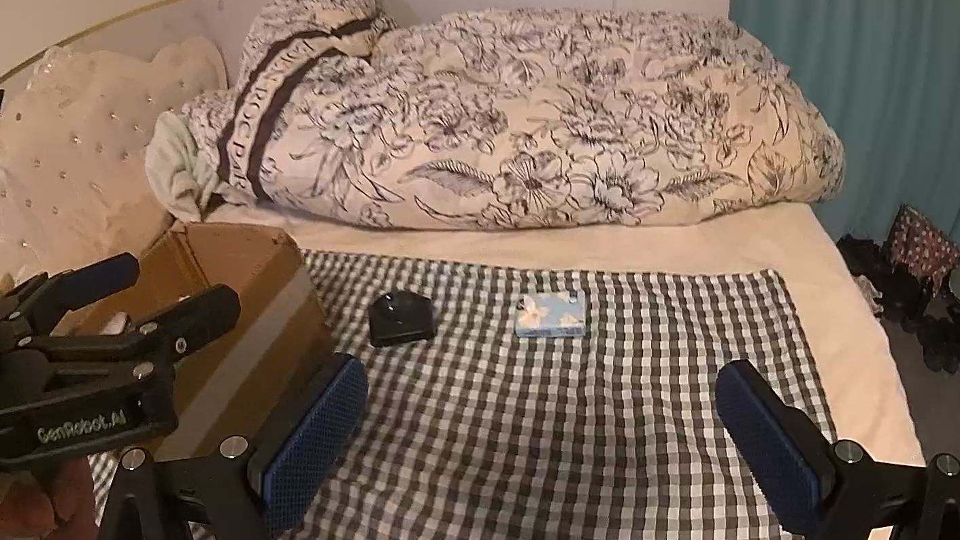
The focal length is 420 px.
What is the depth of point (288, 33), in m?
0.652
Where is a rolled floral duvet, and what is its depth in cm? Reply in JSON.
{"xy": [544, 128], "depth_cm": 58.6}
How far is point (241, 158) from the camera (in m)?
0.566
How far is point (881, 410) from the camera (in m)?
0.294
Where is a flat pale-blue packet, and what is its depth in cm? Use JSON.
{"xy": [551, 315], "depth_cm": 43.4}
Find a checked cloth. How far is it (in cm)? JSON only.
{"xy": [544, 462], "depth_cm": 32.0}
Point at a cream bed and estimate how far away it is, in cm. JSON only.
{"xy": [857, 326], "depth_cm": 39.3}
